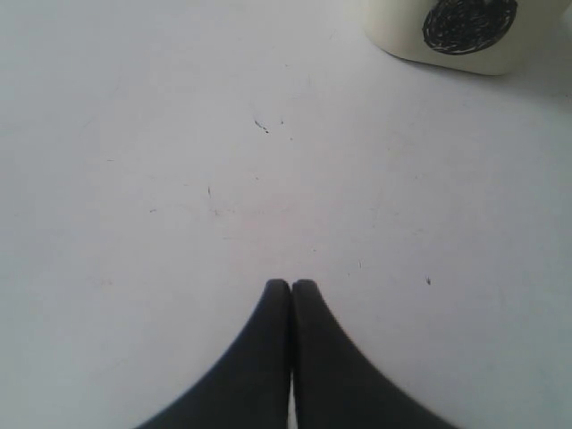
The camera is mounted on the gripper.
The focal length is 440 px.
Question: Quick one: depth of the spot at (315, 264) (metres)? A rough figure will do. Tell me briefly.
Answer: Roughly 0.27 m from the viewpoint.

Question: Please identify which of the spot at (179, 324) and the spot at (210, 105) is nearest the camera. Tell me briefly.
Answer: Closer: the spot at (179, 324)

Question: Tell me the distance between the spot at (399, 353) and the spot at (341, 295). Give it in metres. A rough figure will do. Tell me briefly.
Answer: Just about 0.04 m.

Question: Distance of the spot at (341, 295) from the lens (metres)? A rough figure will do. Tell me briefly.
Answer: 0.26 m or so.

Question: How far does the spot at (399, 353) lie from the point of view of this shot (metres)? A rough figure will do. Tell me briefly.
Answer: 0.24 m, roughly.

Question: Which is the closer of the two, the spot at (527, 121) or the spot at (37, 126)? Tell me briefly.
Answer: The nearer one is the spot at (37, 126).

